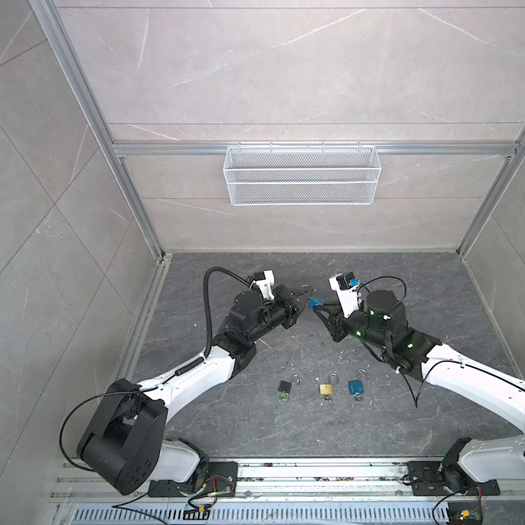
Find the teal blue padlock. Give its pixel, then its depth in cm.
(355, 386), 89.4 cm
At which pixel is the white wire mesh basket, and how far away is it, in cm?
(250, 181), 95.6 cm
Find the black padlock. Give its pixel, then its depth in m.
(284, 387), 0.886 m
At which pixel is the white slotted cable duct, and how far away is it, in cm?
(78, 513), 71.1 cm
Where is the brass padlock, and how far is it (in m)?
(327, 388), 0.892 m
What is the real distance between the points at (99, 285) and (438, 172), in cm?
108.5
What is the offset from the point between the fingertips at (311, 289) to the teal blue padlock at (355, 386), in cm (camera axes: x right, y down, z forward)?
12.9, 27.4, 10.9
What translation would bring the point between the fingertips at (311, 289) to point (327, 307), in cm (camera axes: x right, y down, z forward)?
3.3, 3.8, -6.9
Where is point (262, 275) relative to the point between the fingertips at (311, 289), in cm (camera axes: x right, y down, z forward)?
-12.1, -3.5, -1.0
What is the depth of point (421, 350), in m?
0.579
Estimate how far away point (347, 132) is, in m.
0.919
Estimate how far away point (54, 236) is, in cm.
73.8
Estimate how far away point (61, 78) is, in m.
0.768
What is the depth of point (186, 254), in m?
1.231
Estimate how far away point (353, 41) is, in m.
0.744
